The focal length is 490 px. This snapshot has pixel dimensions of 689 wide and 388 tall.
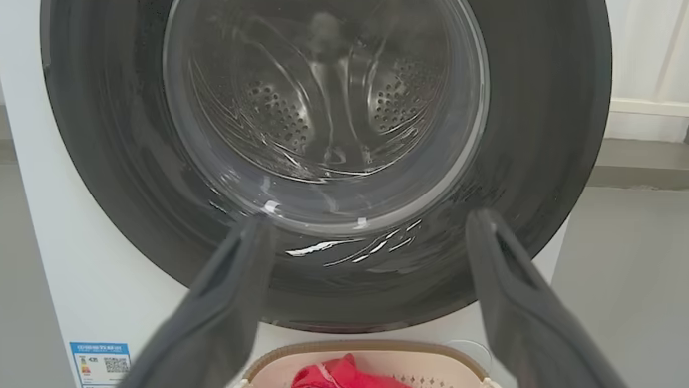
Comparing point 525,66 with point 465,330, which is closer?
point 525,66

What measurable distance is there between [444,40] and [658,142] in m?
1.445

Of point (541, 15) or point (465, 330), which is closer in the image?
point (541, 15)

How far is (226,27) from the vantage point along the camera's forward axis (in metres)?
0.470

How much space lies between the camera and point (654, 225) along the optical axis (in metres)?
1.218

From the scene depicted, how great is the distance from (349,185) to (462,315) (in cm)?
22.2

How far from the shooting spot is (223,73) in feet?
1.609

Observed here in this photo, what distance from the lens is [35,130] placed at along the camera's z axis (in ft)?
1.591

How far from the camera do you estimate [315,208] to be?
21.27 inches

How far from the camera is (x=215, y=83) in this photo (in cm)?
49.2

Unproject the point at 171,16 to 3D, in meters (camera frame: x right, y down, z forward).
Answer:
(-0.150, -0.155, 0.429)

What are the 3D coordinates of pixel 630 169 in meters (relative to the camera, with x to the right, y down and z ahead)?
(0.848, -0.072, 1.350)

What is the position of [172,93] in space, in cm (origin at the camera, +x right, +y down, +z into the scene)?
(-15.9, -9.4, 46.4)

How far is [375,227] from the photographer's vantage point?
533mm

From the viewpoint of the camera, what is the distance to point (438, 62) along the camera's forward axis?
1.598 ft

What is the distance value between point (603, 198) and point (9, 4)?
54.11 inches

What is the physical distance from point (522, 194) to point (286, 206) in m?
0.249

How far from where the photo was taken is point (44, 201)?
0.527 m

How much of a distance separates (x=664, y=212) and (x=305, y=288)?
1207 millimetres

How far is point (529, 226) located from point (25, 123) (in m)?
0.506
